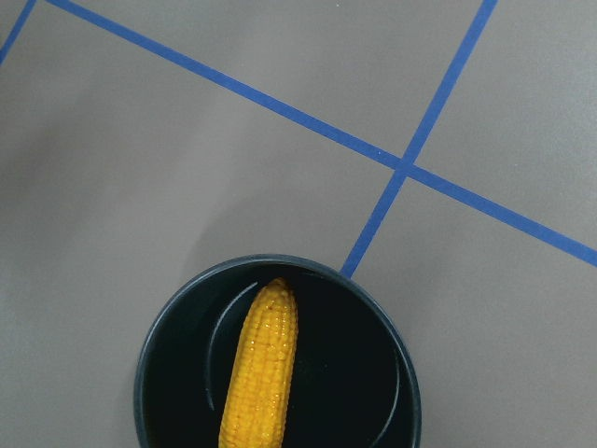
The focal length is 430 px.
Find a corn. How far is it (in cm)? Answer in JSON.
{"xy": [254, 419], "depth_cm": 29.2}
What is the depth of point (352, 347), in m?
0.325
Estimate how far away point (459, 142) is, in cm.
32.6
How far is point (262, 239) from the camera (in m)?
0.351
